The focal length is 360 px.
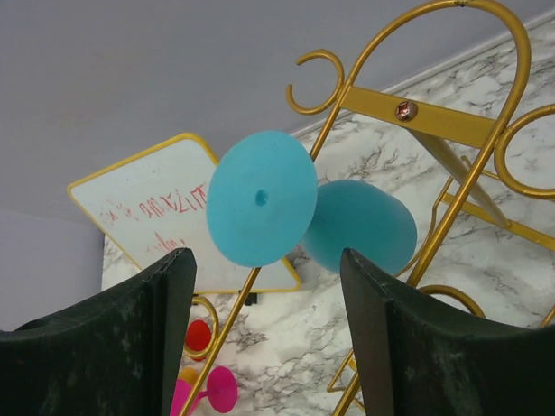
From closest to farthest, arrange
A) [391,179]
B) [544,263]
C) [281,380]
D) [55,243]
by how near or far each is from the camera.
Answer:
[544,263], [391,179], [281,380], [55,243]

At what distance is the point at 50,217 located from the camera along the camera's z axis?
92.8cm

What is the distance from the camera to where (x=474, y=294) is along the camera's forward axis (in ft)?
1.35

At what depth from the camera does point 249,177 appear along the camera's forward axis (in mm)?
193

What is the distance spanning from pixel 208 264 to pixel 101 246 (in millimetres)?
589

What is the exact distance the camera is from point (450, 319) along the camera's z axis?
2.84 inches

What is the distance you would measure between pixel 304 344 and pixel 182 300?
0.45 metres

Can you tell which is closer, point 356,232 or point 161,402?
point 161,402

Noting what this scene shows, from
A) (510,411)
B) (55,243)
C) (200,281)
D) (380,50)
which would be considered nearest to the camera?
(510,411)

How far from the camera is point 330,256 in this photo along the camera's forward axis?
24.3 centimetres

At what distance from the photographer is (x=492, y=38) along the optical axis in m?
0.46

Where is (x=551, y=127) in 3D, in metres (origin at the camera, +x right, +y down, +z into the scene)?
(0.314, -0.092, 0.398)

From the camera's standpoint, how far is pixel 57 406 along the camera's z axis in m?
0.06

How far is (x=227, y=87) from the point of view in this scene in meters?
0.50

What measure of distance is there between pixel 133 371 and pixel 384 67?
512 millimetres

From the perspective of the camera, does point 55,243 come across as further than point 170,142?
Yes

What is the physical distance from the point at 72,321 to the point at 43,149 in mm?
648

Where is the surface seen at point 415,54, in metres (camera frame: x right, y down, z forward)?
(0.189, -0.210, 0.481)

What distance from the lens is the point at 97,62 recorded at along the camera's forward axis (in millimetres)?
422

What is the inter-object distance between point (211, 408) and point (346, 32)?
63.2 centimetres

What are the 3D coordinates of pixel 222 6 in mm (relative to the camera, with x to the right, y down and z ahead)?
(-58, -212, 372)

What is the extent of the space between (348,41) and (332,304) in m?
0.36
